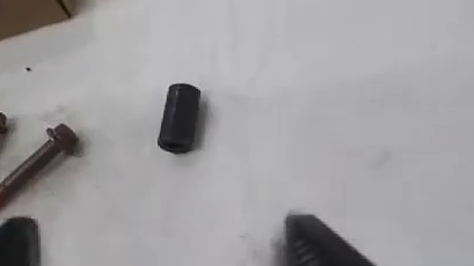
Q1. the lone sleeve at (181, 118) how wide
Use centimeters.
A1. Approximately 1.9 centimeters.

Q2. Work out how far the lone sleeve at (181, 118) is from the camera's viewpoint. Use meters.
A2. The lone sleeve at (181, 118) sits about 0.286 meters away.

